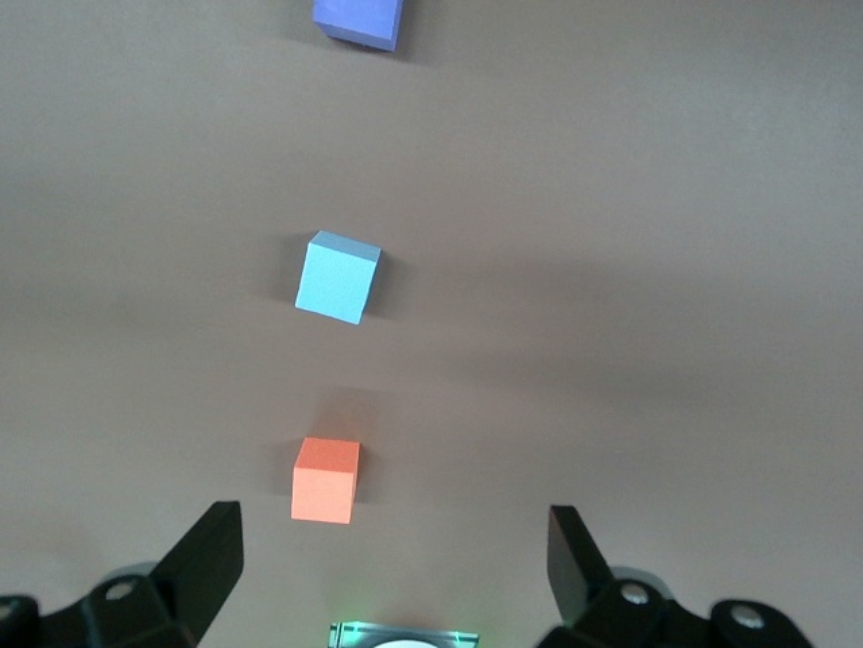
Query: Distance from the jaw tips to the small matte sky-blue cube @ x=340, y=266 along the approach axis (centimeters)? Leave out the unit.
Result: 29.4
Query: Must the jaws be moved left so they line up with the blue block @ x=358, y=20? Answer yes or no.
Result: Yes.
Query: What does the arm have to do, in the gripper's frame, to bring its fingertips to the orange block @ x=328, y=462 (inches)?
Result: left 3.8, then down 4.8, then forward 14.2
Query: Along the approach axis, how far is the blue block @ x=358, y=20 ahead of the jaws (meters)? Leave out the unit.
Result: 0.252
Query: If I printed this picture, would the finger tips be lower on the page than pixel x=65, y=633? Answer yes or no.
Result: No.
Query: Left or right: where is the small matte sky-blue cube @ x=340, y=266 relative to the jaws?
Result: left
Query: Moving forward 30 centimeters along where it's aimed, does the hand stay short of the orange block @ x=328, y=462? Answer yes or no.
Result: Yes.
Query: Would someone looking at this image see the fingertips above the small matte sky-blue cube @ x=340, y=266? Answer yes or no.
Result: No.
